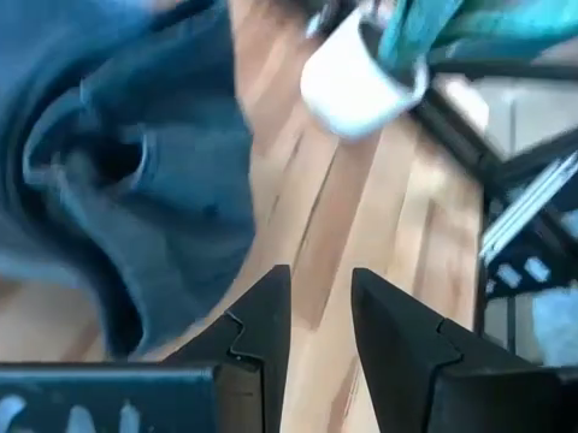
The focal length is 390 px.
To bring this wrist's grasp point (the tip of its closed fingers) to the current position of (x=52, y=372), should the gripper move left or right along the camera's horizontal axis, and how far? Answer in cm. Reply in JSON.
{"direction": "left", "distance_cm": 3.3}

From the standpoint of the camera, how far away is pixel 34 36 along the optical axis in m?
0.207

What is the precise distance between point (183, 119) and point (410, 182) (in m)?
0.283

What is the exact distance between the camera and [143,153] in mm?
207

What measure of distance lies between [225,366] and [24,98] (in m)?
0.228

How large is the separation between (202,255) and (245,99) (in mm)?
166

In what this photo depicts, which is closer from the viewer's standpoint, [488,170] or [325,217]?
[325,217]

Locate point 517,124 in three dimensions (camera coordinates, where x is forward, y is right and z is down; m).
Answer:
(2.529, 1.499, -0.605)

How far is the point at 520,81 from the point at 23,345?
47.8 cm

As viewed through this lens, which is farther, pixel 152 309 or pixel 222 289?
pixel 222 289

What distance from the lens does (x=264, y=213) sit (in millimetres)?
303

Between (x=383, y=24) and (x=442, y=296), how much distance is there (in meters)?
0.268

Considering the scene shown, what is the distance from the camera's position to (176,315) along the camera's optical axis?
0.665ft

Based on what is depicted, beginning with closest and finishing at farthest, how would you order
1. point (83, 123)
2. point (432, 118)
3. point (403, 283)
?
point (83, 123) < point (403, 283) < point (432, 118)

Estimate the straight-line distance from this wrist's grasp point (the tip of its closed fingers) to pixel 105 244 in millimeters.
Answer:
116

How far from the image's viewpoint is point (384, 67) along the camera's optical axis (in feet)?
1.134

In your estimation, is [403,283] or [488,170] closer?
[403,283]

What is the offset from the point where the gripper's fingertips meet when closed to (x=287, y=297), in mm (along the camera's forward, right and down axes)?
(-21, -12, -2)

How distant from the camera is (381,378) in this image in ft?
0.271

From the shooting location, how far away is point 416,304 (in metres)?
0.082

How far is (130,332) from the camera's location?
0.190m

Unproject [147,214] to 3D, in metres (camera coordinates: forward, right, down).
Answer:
(0.204, -0.074, -0.001)

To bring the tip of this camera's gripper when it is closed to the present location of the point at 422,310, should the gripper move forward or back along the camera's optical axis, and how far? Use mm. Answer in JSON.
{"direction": "back", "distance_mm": 31}

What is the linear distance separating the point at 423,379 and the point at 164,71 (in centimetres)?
21.1

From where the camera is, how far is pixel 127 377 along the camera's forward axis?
35 millimetres

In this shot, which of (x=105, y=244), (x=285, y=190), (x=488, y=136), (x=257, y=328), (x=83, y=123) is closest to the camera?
(x=257, y=328)

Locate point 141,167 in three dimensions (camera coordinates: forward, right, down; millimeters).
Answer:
(206, -78, -26)
